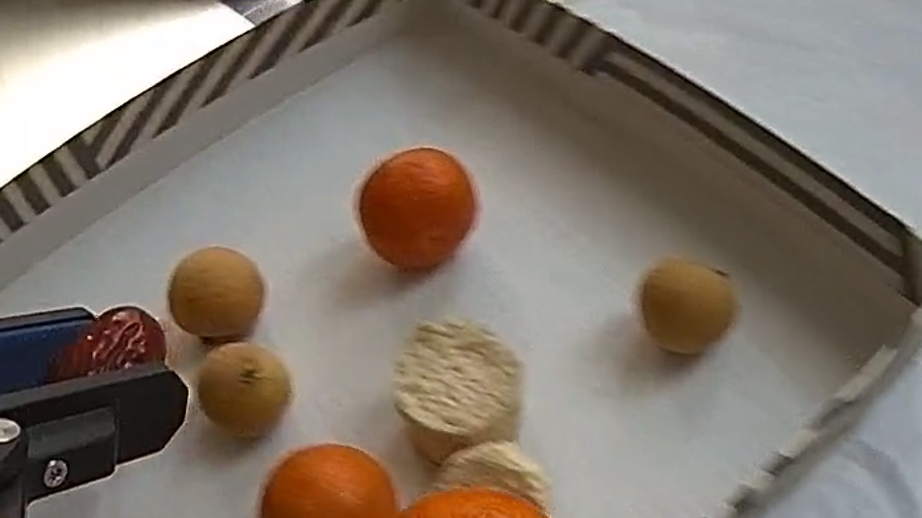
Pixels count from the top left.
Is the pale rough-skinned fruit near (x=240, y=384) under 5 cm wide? Yes.
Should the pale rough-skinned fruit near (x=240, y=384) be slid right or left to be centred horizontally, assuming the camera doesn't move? right
